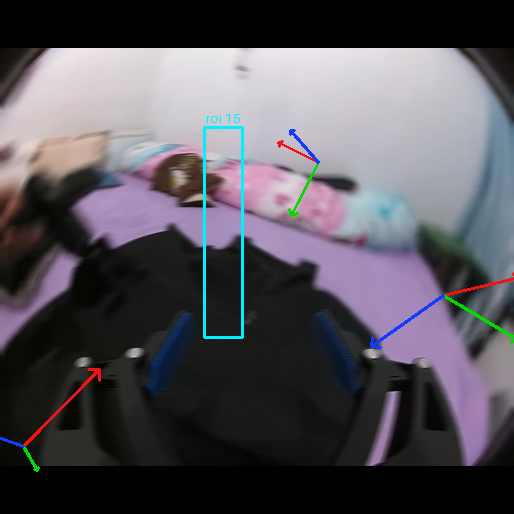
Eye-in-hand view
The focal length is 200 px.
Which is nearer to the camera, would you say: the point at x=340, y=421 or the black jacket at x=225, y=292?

the point at x=340, y=421

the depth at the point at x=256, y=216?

83.7 centimeters

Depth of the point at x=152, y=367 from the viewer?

6.6 centimeters

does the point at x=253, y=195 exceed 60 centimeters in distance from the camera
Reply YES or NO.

YES

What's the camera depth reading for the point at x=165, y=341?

8.3 centimeters

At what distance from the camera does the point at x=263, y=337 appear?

32.3 centimeters

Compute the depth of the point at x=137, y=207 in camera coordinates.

74.0 centimeters

